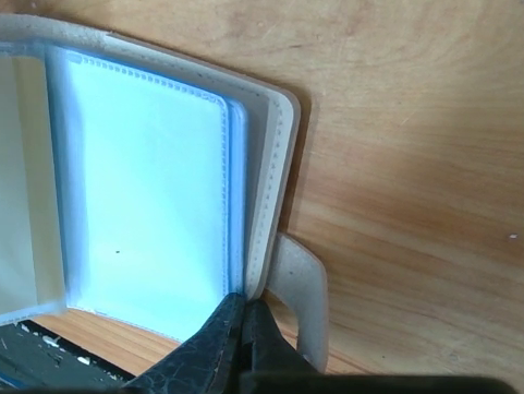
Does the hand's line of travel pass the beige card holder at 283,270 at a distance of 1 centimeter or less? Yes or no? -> No.
